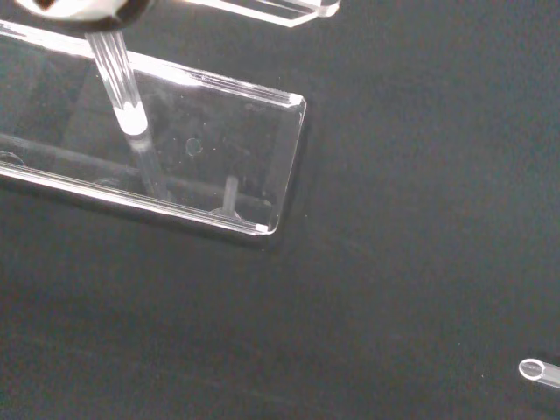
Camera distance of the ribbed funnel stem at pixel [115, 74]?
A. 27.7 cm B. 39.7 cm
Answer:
A.
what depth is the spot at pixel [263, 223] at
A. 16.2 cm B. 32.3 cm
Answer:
B.
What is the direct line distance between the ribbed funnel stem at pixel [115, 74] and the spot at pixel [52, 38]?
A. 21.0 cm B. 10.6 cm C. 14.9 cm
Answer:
B.
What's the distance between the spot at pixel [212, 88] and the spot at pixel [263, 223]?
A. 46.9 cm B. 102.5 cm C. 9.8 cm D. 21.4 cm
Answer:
C.
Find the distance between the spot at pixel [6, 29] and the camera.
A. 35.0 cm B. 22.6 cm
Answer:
A.
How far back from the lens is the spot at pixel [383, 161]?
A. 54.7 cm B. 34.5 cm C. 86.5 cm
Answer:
B.
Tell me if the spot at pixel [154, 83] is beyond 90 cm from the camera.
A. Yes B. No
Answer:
B.
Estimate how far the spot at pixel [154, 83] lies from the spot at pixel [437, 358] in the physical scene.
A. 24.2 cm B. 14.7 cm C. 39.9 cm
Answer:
A.
